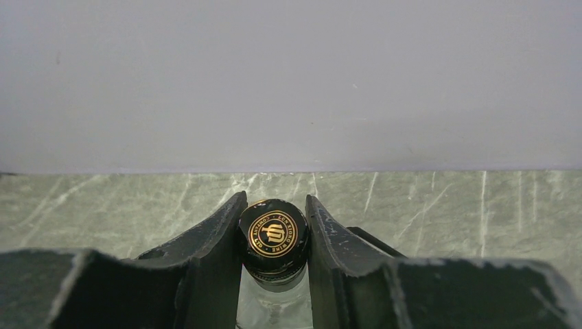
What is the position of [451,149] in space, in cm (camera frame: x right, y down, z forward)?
(21.1, -2.3, 38.5)

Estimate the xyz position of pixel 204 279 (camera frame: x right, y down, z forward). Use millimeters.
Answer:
(-21, 28, 74)

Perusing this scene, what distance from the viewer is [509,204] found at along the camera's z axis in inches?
15.24

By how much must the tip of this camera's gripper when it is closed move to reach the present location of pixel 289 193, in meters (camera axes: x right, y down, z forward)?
(0.005, 0.022, 0.281)

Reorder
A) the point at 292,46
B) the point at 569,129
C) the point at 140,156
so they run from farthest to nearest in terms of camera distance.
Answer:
the point at 140,156 > the point at 569,129 > the point at 292,46

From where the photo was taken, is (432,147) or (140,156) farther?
(140,156)

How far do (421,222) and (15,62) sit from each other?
0.502 metres

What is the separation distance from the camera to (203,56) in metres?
0.286

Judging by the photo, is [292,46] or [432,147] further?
[432,147]

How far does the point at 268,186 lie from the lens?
0.440m

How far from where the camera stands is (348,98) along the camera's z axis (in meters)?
0.322

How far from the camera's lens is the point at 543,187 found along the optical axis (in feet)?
1.291

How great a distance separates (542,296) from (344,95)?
0.302m

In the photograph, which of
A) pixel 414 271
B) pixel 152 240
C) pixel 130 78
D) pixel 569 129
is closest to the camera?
pixel 414 271

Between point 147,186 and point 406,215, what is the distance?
387 mm

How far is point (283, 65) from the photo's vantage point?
0.289m

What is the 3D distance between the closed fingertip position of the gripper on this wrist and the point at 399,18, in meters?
0.191

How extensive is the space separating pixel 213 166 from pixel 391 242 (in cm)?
27.8

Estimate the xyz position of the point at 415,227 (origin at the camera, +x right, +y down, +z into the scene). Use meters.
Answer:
(0.164, 0.081, 0.386)

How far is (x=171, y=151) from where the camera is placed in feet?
1.409

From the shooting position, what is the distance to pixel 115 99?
0.345m

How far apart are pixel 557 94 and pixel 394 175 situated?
0.648 ft

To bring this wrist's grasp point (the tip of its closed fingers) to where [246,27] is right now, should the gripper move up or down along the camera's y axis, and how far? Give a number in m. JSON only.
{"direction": "up", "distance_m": 0.138}

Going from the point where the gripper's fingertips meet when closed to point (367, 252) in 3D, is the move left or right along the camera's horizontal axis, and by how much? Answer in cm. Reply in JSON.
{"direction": "right", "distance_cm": 2.6}

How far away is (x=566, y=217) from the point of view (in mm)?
371

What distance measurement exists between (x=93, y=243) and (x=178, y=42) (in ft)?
1.071
